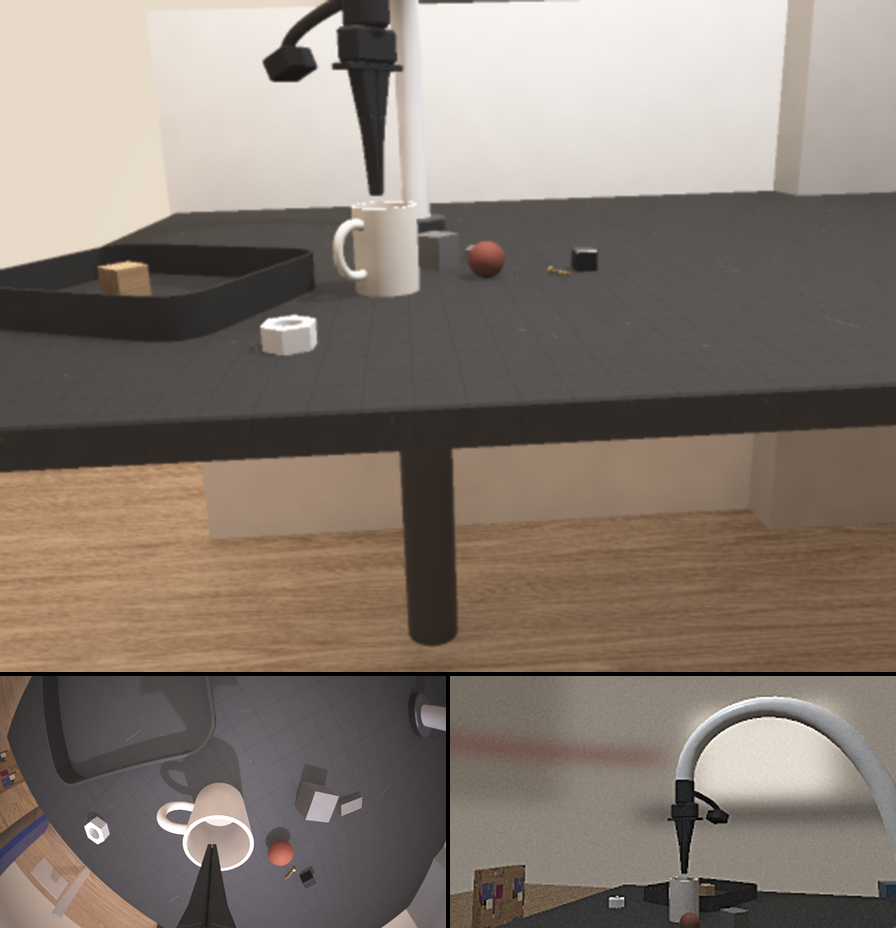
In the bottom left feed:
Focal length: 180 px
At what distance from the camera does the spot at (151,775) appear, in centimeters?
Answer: 22.0 centimeters.
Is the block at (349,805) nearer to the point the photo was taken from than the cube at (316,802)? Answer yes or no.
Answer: No.
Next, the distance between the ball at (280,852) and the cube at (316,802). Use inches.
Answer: 3.4 inches.
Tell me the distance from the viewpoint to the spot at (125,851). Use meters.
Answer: 0.276 meters.
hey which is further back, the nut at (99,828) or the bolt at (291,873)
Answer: The bolt.
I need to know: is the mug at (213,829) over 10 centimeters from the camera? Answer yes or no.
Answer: Yes.
